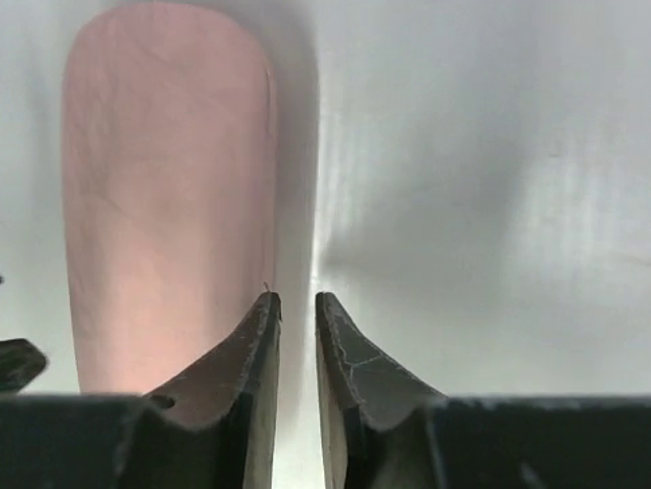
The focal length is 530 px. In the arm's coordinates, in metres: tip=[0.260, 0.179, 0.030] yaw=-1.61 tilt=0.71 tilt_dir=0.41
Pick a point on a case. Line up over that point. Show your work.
Case: at (162, 187)
Where the gripper would land: (322, 278)
Offset right in the image ≈ -0.044 m
Offset up in the image ≈ 0.030 m
Image right, in the arm's axes = (cos(yaw), sin(yaw)) = (cos(-1.61), sin(-1.61)) = (-0.039, -0.999)
Image up, in the arm's axes = (-sin(yaw), cos(yaw)) = (0.999, -0.039)
Move = offset right × image right + offset up × image up = -0.044 × (-0.039, -0.999) + 0.030 × (0.999, -0.039) = (0.032, 0.043) m
Goal = tip + move = (0.260, 0.179) + (0.032, 0.043) = (0.292, 0.222) m
Distance to move = √(0.032² + 0.043²) = 0.054 m
Already lined up (within 0.02 m)? 0.054 ≥ 0.02, so no
